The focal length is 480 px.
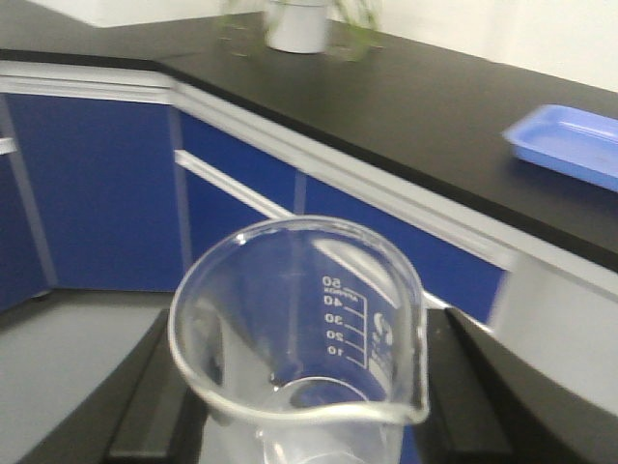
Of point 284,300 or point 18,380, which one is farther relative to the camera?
point 18,380

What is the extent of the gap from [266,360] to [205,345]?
31 mm

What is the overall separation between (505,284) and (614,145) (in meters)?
0.360

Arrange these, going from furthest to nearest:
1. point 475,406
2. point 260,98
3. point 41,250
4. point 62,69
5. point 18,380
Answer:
point 41,250, point 18,380, point 62,69, point 260,98, point 475,406

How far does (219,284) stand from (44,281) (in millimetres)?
1391

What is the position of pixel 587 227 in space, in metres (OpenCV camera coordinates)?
(0.337, 0.014, 0.581)

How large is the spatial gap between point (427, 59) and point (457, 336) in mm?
1234

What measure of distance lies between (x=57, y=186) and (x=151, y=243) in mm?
261

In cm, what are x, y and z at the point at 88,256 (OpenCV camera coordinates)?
(-58.6, 10.9, 128.4)

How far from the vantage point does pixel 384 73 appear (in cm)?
108.2

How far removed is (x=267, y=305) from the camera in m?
0.129

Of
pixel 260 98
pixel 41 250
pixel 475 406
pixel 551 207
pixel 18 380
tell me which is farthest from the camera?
pixel 41 250

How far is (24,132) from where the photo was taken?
1.101 metres

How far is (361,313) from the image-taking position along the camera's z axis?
0.125 m

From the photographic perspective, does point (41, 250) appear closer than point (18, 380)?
No

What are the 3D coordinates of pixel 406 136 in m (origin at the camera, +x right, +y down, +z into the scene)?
(0.159, -0.128, 0.774)

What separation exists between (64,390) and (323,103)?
2.973 feet

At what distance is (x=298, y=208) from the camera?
0.918m

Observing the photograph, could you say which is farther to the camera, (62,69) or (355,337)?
(62,69)

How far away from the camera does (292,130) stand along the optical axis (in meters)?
0.817

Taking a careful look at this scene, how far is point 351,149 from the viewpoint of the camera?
0.738 m

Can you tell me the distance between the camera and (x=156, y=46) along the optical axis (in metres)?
1.109

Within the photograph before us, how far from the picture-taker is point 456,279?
0.732 meters
